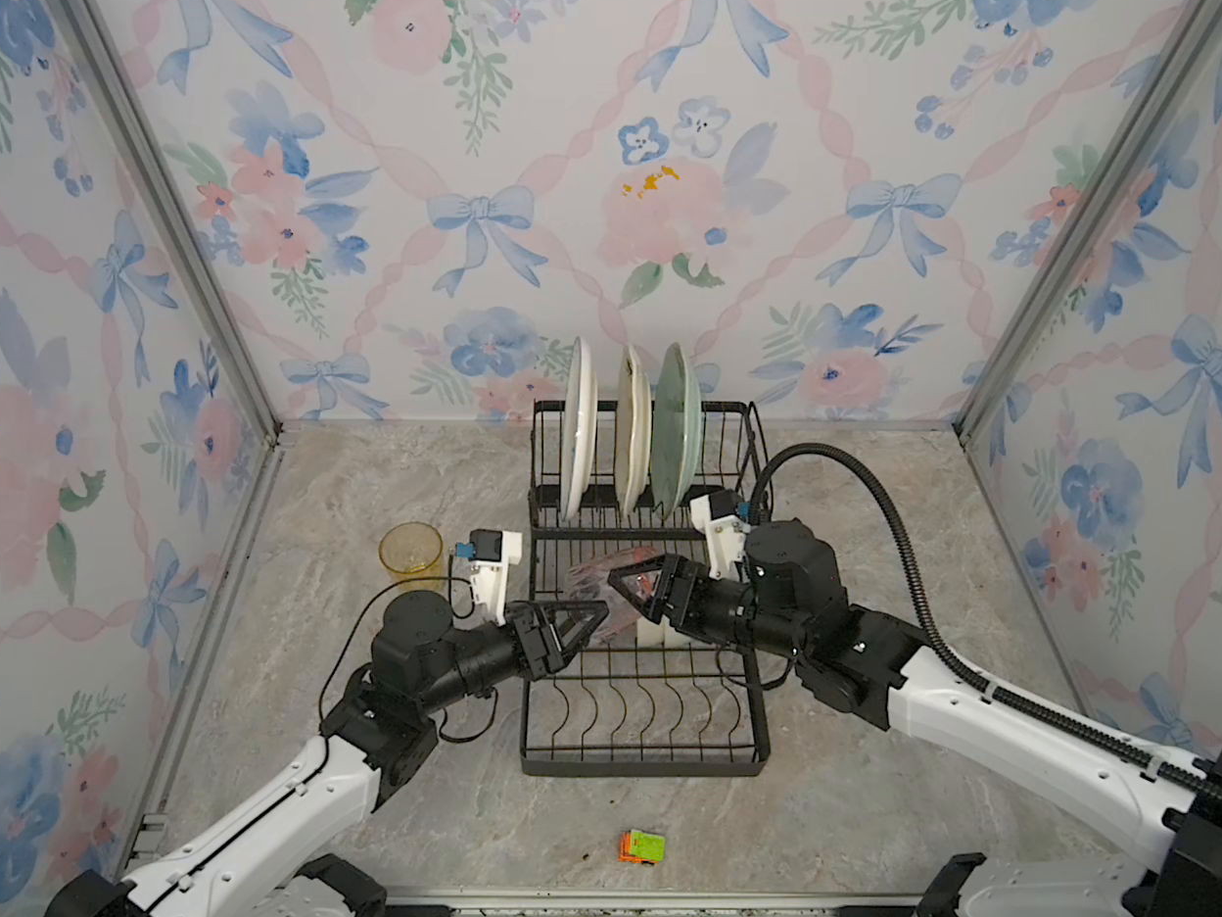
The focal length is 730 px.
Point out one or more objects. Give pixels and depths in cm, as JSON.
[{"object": "small colourful toy cube", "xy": [634, 845], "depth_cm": 79.1}]
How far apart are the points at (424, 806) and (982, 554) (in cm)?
84.9
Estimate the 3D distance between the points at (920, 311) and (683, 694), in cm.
67.7
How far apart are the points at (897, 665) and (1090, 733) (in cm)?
12.4
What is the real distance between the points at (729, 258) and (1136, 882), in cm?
82.3
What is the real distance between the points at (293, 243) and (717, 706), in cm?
84.1
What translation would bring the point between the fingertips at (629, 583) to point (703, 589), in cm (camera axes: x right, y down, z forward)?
6.4, -0.4, -8.2
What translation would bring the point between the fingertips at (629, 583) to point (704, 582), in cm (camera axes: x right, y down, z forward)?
6.5, -1.0, -8.1
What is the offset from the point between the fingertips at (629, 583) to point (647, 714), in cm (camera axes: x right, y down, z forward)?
3.3, 17.8, 13.9
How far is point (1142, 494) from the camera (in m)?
0.896
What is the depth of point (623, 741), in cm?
89.3
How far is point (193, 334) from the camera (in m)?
1.056
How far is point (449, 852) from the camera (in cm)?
81.4
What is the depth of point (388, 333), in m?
1.121
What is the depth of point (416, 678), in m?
0.605
